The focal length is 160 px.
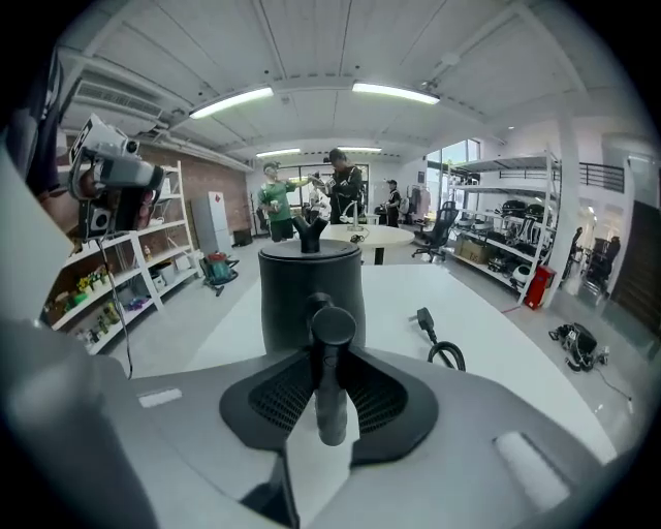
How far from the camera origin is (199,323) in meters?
1.33

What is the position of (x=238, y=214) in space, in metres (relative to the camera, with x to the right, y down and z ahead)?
(-3.107, -1.854, 4.597)

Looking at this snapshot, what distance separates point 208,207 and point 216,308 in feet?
7.49

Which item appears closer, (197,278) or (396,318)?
(396,318)

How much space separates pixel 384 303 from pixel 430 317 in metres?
0.11

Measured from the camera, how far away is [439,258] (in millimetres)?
2748

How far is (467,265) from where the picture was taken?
7.829 ft

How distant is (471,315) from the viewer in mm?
251

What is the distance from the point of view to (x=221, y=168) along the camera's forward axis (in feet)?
11.19

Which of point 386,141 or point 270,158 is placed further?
point 270,158

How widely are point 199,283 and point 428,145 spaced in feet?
19.56

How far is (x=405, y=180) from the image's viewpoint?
16.113 ft

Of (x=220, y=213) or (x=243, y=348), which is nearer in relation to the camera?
(x=243, y=348)

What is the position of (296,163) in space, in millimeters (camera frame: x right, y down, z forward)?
(-1148, -3556, 4573)

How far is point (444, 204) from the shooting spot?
7.036 ft

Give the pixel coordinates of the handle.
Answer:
(332, 362)

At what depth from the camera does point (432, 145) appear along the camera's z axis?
2987mm

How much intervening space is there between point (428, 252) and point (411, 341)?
10.357 feet
